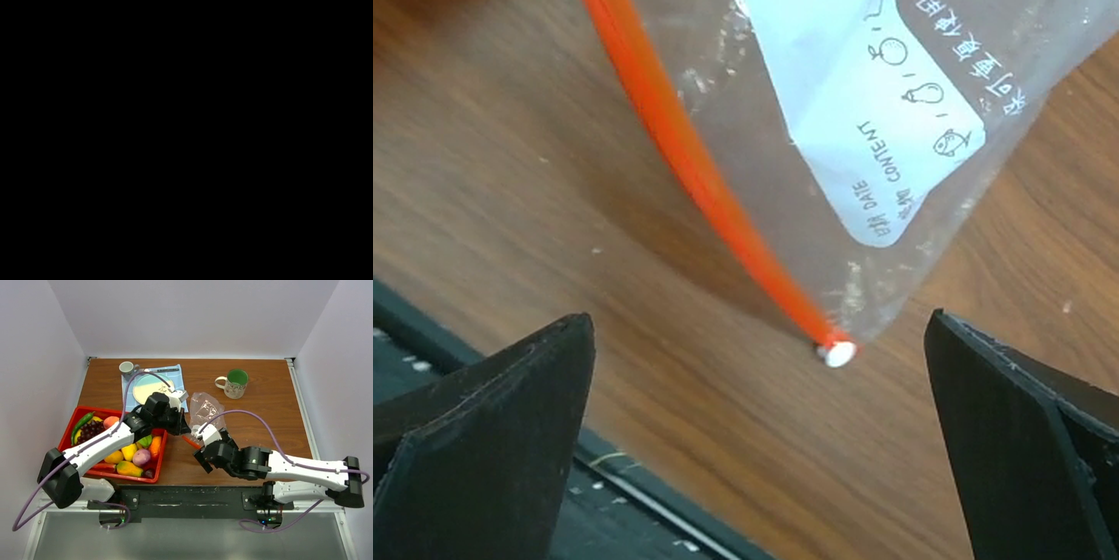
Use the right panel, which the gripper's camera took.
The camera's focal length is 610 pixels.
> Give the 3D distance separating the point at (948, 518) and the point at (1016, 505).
About 267 mm
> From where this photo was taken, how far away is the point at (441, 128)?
About 276 mm
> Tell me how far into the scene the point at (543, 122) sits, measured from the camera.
About 283 mm
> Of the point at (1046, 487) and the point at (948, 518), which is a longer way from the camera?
The point at (948, 518)
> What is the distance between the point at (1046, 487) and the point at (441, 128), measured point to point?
About 281 mm
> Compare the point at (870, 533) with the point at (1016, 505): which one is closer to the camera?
The point at (1016, 505)
